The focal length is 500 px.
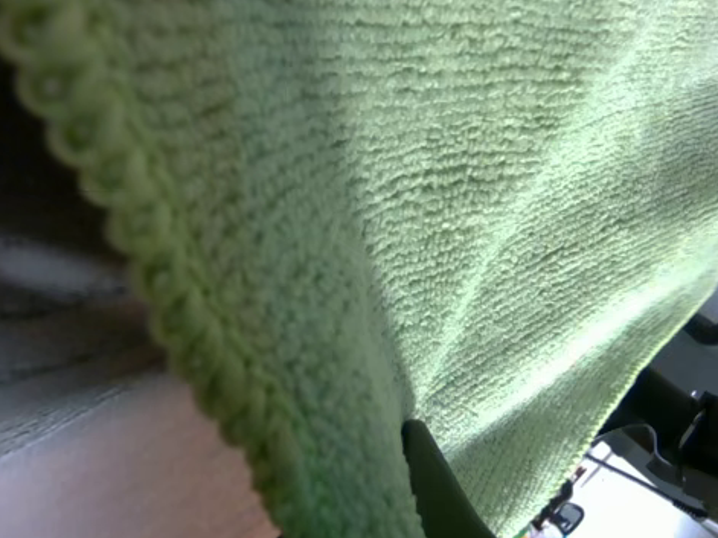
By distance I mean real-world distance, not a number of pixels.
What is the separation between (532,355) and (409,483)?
0.075 meters

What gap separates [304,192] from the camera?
0.070m

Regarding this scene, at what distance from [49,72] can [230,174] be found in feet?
0.067

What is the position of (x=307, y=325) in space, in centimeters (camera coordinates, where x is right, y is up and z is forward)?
(-0.7, -0.8, 6.8)

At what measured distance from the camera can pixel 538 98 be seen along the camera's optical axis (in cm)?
10.2

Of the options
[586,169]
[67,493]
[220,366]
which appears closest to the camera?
[220,366]

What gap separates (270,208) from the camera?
66 millimetres

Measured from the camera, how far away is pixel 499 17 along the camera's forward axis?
87 millimetres

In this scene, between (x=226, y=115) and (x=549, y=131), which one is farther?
(x=549, y=131)

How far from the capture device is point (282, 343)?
65mm

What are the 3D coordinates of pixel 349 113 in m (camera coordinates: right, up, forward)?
(-0.001, 0.023, 0.074)

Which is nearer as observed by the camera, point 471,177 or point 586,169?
point 471,177

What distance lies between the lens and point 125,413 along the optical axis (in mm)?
77

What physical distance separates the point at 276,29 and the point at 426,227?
0.044 m

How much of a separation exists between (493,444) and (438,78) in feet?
0.317

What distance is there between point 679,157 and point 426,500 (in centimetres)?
15.4

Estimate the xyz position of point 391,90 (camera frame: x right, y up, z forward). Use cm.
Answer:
(0.5, 2.8, 7.7)

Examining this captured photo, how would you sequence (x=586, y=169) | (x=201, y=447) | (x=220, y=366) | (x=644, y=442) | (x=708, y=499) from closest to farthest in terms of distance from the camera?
(x=220, y=366), (x=201, y=447), (x=586, y=169), (x=708, y=499), (x=644, y=442)

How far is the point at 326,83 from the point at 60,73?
0.033 metres

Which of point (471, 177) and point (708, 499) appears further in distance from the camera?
point (708, 499)

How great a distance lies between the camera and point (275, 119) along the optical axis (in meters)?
0.065

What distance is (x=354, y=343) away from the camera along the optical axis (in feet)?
0.244

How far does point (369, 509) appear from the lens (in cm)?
6.5
